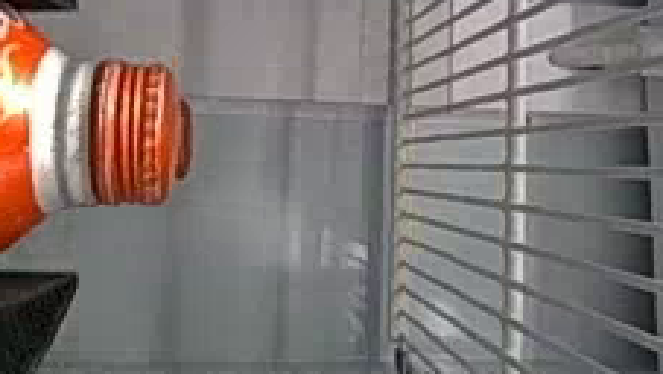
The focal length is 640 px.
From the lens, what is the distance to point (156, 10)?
42.3cm

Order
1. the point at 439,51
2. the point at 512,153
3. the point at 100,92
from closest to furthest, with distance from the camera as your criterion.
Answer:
the point at 100,92 < the point at 512,153 < the point at 439,51

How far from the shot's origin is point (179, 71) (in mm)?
429

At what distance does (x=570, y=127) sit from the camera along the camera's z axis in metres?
0.24

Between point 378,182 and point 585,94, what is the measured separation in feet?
0.56

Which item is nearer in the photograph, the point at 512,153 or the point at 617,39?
the point at 512,153

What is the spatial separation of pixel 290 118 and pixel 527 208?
21.6 cm

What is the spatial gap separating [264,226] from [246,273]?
0.115ft

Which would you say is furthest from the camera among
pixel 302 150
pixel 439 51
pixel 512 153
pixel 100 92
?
pixel 302 150

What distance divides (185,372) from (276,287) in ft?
0.27

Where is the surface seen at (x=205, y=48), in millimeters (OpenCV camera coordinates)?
(-88, -97, 431)

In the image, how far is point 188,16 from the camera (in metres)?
0.43

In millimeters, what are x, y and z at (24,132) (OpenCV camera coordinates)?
(-71, -12, 142)

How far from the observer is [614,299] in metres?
0.50

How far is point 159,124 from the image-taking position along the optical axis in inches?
6.07

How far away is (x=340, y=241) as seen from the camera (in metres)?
0.46

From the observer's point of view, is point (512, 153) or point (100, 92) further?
point (512, 153)

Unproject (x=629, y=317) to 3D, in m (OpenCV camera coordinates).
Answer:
(0.223, 0.097, 0.501)

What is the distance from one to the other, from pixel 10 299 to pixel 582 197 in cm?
43.8

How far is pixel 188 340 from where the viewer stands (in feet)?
1.46

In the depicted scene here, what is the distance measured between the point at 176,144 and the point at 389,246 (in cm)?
31.9

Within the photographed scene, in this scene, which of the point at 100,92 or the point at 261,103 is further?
the point at 261,103

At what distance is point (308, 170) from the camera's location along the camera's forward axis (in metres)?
0.46
